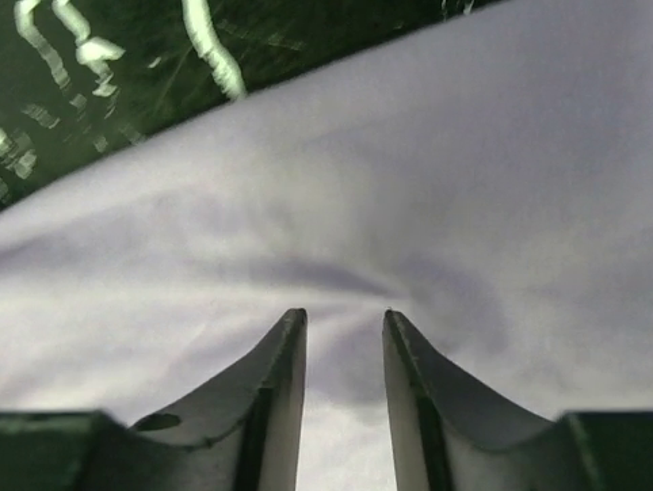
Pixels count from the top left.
- viewer distance to pixel (38,372): 241 mm
- foreground pick, pixel (548,12) vs pixel (377,324): Pixel (548,12)
- pixel (338,35) camera depth: 131 mm
- d(pixel (548,12), pixel (338,35)): 49 mm
- viewer distance to pixel (320,11): 130 mm
- estimated 3D distance, pixel (377,324) to pixel (443,125): 67 mm
- estimated depth of pixel (443,125): 132 mm
